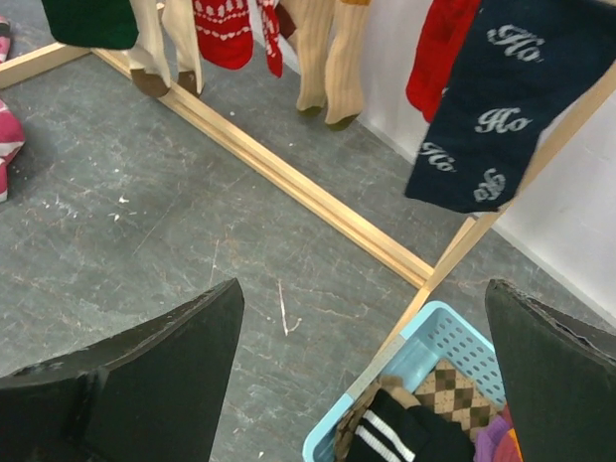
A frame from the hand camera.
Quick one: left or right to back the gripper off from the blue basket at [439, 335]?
Left
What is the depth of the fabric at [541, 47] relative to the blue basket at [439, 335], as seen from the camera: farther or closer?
Closer
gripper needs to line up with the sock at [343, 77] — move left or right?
Left
